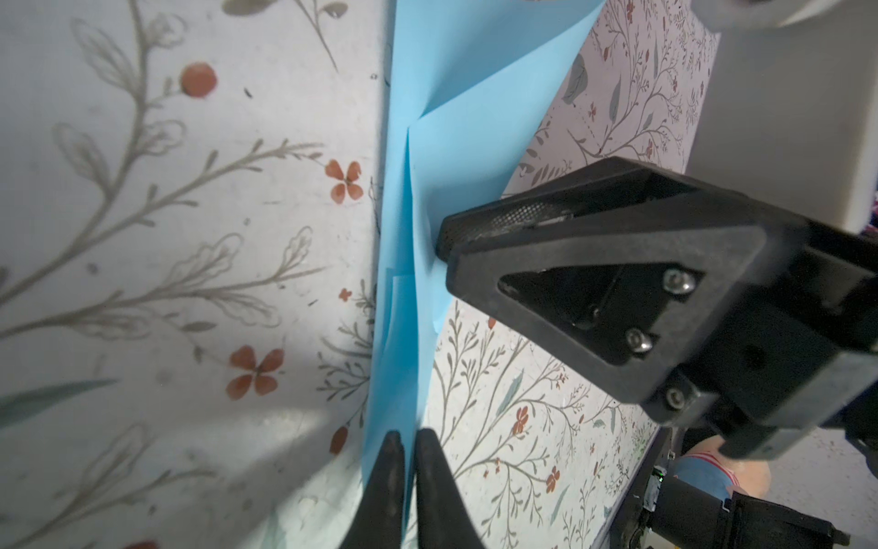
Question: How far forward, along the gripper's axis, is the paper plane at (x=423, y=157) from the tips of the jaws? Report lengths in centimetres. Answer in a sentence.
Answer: The forward distance from the fingertips along the tool axis to the paper plane at (x=423, y=157) is 5.0cm.

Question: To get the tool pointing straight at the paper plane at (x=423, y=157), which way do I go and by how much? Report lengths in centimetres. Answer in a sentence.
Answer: The alignment correction needed for the paper plane at (x=423, y=157) in the gripper's frame is 0.5cm right and 7.3cm up.

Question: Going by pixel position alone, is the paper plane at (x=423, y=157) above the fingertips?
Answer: Yes.

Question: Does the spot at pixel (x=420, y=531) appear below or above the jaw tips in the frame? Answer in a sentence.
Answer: The spot at pixel (x=420, y=531) appears below the jaw tips in the frame.

